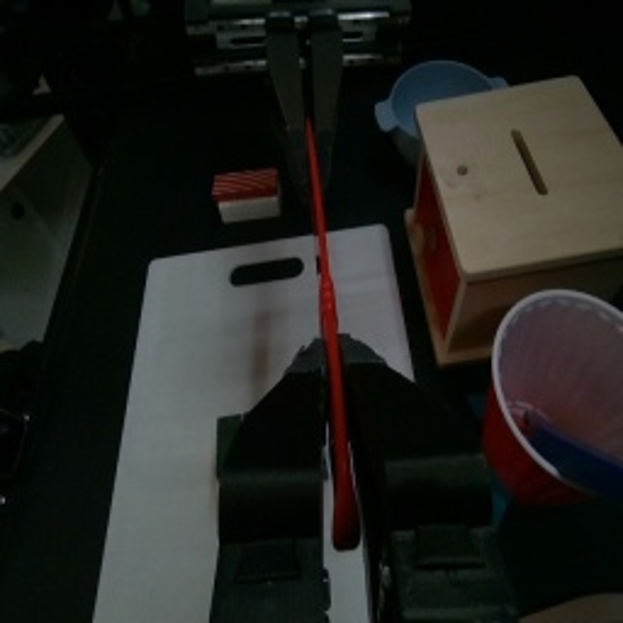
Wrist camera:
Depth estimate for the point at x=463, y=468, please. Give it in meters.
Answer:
0.071 meters
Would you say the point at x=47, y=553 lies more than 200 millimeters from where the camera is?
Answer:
Yes
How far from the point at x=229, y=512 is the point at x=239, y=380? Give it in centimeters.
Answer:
28.8 centimeters
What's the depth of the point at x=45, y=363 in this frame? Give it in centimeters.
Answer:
37.4 centimeters
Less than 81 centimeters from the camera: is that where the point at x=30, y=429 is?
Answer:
Yes
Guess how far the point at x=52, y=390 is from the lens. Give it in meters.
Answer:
0.365 meters
